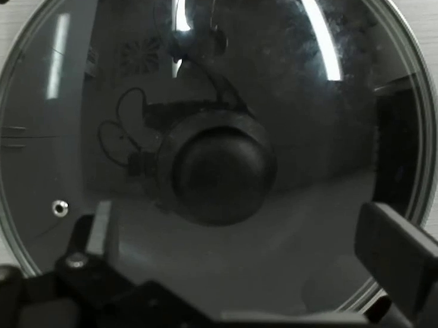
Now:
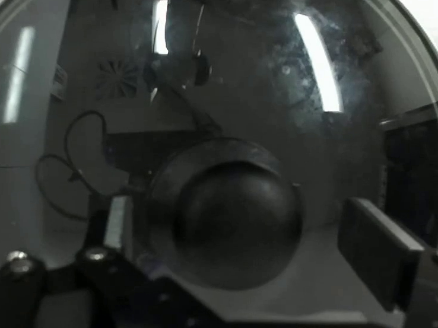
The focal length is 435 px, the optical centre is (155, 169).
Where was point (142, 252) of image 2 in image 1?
[155, 198]
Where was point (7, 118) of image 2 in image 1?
[50, 95]
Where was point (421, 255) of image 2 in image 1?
on the gripper
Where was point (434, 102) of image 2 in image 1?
[410, 74]
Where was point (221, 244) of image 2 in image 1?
[211, 193]
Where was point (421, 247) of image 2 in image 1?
on the gripper
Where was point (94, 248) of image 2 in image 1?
on the gripper
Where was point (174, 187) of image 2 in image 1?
[175, 150]
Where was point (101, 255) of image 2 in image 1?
on the gripper
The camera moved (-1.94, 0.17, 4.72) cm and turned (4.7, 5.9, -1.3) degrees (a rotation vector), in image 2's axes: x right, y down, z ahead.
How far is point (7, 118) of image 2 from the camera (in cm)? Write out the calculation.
Match in image 1: (50, 95)
Lens distortion: small
With the camera's turn undone = (50, 95) rotated by (-4.7, -5.9, 1.3) degrees = (4, 127)
Parallax in y = 127 - 118 = 9 px, too small to triangulate
Depth by eye: about 19.0 cm
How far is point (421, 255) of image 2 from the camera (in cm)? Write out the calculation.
Match in image 1: it moves with the camera, so can't triangulate
Depth by eye: about 12.2 cm
